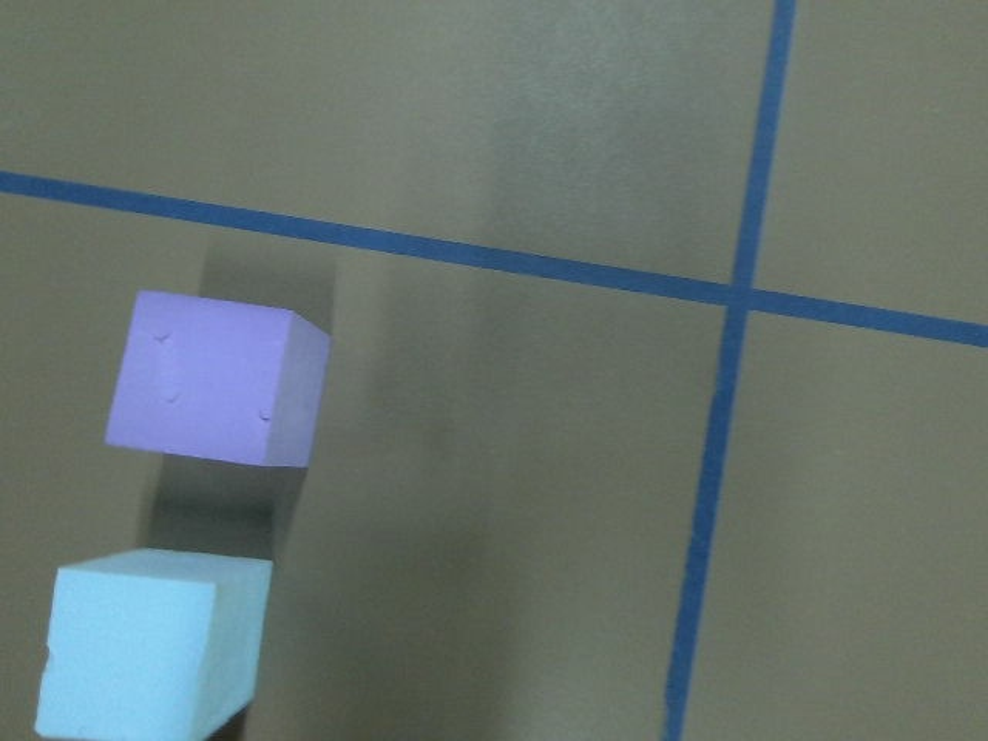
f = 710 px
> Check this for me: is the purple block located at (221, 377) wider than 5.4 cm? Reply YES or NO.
YES
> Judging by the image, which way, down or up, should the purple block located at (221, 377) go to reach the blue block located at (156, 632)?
down
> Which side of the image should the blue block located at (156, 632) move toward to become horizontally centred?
right
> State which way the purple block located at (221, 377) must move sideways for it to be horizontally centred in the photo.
right
